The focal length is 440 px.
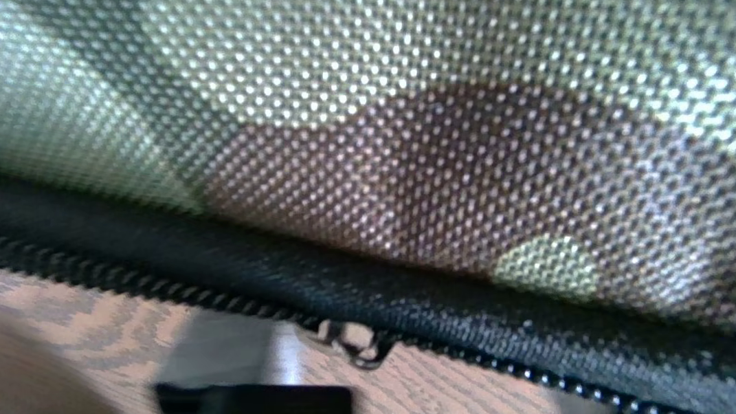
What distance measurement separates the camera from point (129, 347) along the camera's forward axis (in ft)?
1.019

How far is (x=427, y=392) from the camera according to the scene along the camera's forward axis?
0.241m

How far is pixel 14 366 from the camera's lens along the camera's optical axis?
1.189ft

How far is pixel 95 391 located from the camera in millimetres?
338

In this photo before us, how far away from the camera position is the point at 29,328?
34.2 centimetres

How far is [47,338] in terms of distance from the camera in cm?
33.8

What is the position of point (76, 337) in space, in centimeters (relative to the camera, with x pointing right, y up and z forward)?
(-21.4, -9.6, 32.7)

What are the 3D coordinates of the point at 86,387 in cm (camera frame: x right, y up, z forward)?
(-21.5, -13.8, 34.0)

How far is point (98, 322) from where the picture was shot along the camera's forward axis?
1.030 ft

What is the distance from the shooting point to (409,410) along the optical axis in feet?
0.817

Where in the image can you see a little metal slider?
(355, 340)

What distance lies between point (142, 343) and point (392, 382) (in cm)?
17.8
